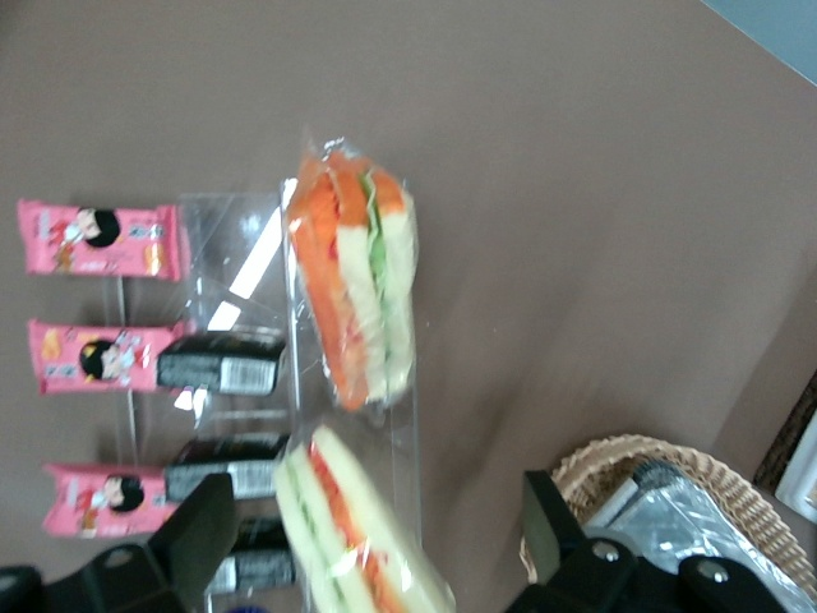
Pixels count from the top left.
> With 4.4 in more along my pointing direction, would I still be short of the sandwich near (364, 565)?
No
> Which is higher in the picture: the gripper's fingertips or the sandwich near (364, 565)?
The gripper's fingertips
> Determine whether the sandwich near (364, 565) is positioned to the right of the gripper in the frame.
No
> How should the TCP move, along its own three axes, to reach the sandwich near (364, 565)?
0.7 in left, 3.7 in down, 3.5 in forward
